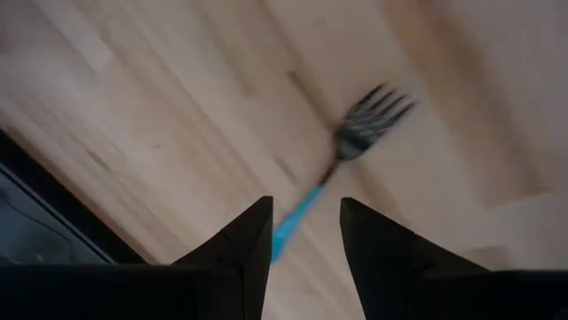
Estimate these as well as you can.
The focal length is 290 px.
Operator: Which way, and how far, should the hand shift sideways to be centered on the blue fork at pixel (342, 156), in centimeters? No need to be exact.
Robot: Looks like 2 centimeters to the right.
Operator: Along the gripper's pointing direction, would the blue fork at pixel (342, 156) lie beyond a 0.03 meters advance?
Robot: yes
